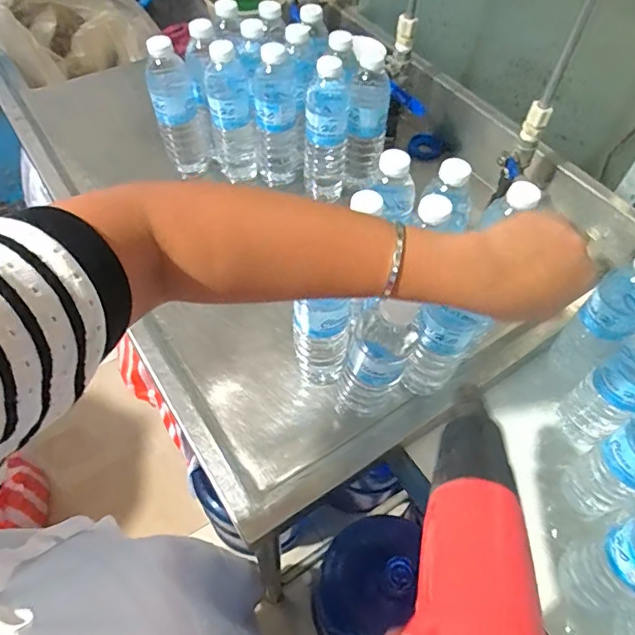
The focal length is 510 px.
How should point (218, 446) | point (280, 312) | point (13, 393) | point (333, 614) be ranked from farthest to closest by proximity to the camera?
point (333, 614) → point (280, 312) → point (218, 446) → point (13, 393)

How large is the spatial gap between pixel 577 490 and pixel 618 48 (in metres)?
0.569

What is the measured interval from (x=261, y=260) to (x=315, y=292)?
46mm

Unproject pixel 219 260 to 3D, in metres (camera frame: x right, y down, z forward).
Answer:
(-0.057, -0.033, 0.296)

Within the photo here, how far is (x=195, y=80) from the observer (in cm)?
72.4

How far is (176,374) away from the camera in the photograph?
610 mm

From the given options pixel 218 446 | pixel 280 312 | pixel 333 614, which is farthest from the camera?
pixel 333 614

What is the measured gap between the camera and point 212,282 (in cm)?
30.8

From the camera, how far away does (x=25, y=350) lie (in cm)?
22.6

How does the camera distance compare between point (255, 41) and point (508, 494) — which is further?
point (255, 41)

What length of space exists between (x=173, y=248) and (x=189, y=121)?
1.810 feet

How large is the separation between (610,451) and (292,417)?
32.9 centimetres

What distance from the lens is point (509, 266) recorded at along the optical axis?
1.080 feet

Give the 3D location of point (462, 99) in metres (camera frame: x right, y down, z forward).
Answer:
(0.230, -0.346, 0.810)

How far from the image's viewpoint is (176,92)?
2.378 feet

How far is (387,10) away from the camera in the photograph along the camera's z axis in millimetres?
1000

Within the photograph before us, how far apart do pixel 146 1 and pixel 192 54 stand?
83.8 centimetres

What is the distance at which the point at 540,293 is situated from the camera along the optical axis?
340 millimetres

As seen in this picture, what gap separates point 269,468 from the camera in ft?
1.813

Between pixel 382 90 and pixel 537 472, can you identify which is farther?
pixel 382 90

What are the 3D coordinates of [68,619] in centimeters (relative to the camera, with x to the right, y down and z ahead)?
(-10.6, 12.9, 21.8)

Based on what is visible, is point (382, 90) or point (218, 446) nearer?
point (218, 446)

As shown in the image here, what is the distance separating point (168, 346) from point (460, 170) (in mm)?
391
